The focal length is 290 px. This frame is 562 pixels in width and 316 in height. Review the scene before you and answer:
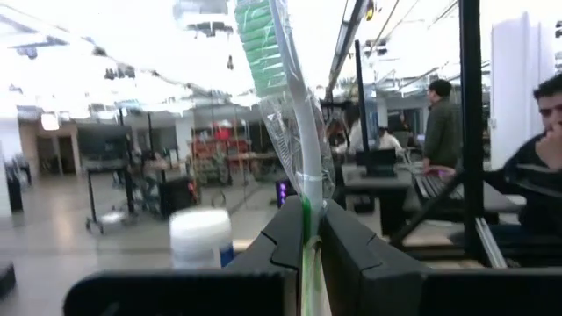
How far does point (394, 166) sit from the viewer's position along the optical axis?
1272 millimetres

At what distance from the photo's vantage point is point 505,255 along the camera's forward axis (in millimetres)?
687

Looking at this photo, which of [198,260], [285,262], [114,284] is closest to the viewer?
[114,284]

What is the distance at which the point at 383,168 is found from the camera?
4.060 feet

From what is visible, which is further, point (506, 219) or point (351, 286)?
point (506, 219)

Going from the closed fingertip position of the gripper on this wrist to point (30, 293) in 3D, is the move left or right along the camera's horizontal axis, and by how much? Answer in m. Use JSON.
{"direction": "left", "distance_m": 1.863}

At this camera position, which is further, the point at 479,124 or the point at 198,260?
the point at 479,124

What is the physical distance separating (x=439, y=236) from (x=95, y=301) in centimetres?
93.2

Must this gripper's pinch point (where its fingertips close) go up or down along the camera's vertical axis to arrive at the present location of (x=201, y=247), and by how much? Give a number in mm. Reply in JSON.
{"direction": "down", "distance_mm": 122}

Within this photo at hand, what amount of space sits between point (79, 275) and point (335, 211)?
2.914 meters

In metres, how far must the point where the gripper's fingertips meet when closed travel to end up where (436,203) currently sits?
0.719

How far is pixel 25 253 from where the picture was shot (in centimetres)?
279.3

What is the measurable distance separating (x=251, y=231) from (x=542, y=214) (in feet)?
7.966

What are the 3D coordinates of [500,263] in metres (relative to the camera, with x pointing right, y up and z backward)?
(0.477, -0.227, -0.620)

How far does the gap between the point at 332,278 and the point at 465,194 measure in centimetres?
75.6

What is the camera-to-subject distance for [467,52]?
60.4 centimetres

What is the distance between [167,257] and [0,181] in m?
2.992

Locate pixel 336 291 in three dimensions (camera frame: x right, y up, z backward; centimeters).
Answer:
(1.4, -3.5, -7.6)

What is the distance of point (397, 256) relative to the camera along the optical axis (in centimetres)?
6.3

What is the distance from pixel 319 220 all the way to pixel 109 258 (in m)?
3.090

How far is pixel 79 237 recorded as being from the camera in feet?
10.291

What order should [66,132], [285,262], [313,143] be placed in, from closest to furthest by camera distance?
[285,262] < [313,143] < [66,132]

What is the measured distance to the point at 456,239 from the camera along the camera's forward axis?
0.786 metres

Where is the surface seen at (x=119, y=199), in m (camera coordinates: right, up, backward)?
(-2.120, -0.505, -3.660)

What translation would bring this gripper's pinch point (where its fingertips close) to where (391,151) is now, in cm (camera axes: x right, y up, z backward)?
(45.9, 6.0, -112.7)

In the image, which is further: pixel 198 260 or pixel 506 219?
pixel 506 219

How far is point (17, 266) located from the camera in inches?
99.21
